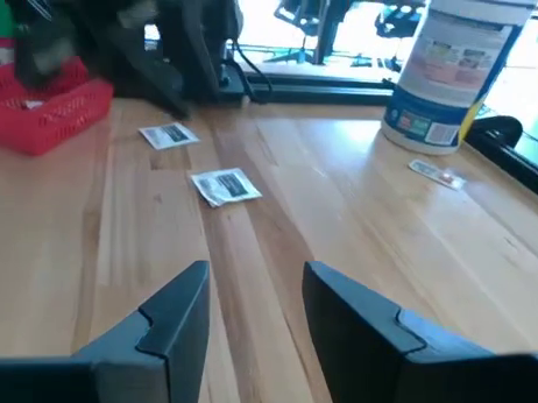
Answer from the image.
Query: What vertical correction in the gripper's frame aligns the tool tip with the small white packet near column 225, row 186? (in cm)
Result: down: 5.7 cm
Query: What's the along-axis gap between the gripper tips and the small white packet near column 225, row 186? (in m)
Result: 0.274 m
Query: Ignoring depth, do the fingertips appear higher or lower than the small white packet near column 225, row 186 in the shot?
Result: lower
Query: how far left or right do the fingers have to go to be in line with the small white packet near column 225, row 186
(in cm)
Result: left: 1.2 cm
